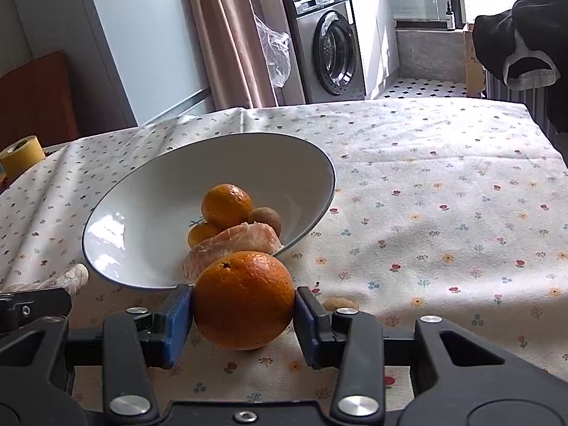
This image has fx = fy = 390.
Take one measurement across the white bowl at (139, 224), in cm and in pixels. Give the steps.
Physical span ≈ 20.1 cm
Edges: (83, 249), (332, 165)
Span in the image = √((332 − 83)² + (249 − 165)²) = 263 px
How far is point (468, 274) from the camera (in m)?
0.213
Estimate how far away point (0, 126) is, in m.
1.127
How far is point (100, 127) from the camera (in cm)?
116.4
